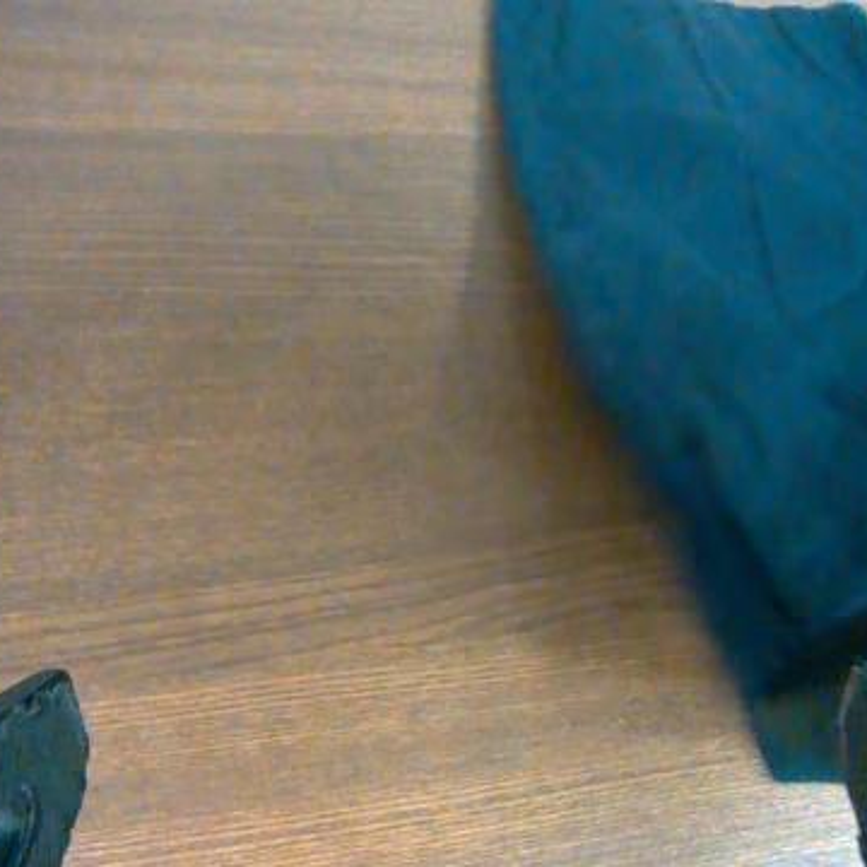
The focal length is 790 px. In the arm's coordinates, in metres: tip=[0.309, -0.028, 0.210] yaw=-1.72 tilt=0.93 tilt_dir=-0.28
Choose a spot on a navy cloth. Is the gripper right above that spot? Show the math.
Navy cloth: at (771, 220)
Spot straight below the gripper: (362, 783)
Gap right in the picture ≈ 0.213 m
Gap up in the picture ≈ 0.300 m
Picture right, in the arm's axes = (cos(yaw), sin(yaw)) = (cos(-1.72), sin(-1.72)) = (-0.149, -0.989)
Picture up, in the arm's axes = (-sin(yaw), cos(yaw)) = (0.989, -0.149)
Move = gap right · picture right + gap up · picture up = 0.213 · (-0.149, -0.989) + 0.300 · (0.989, -0.149) = (0.265, -0.255) m
New position = tip + move = (0.309, -0.028) + (0.265, -0.255) = (0.574, -0.283) m
Length of the move = √(0.265² + (-0.255)²) = 0.368 m
Lined up (within 0.02 m)? 0.368 ≥ 0.02, so no
